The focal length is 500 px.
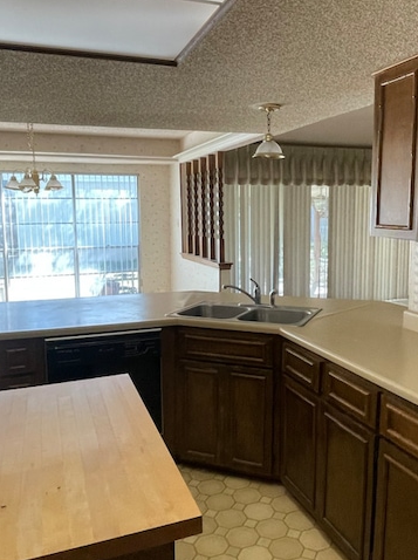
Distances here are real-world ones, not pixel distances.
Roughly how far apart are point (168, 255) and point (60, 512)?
20.7 feet

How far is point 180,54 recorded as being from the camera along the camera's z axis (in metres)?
2.10

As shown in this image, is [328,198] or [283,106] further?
[328,198]

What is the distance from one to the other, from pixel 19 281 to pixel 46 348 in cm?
451

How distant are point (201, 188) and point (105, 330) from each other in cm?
318

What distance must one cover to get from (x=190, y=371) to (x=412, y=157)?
5.43 ft

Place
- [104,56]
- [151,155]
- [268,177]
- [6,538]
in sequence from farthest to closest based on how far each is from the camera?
[151,155] > [268,177] > [104,56] > [6,538]

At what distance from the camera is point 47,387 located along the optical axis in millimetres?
1833

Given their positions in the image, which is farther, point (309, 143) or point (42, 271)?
point (42, 271)

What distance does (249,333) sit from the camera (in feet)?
8.82

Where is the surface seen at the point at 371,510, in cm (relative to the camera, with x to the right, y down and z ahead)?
(64, 90, 193)

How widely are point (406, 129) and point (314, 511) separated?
1795 millimetres

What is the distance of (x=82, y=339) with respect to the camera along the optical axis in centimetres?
279

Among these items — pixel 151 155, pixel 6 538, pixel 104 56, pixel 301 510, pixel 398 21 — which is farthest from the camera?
pixel 151 155

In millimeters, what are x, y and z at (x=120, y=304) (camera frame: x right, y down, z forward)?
(-581, 157, 3370)

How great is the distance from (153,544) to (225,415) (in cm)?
180

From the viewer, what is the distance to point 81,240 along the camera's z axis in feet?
23.2

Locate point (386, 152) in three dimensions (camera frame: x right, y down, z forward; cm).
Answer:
(80, -57, 217)

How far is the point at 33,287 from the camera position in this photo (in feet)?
23.0

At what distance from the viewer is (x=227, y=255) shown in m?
5.52

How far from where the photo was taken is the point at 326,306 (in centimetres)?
309

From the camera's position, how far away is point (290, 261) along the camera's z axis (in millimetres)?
5742

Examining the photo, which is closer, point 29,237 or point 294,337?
point 294,337
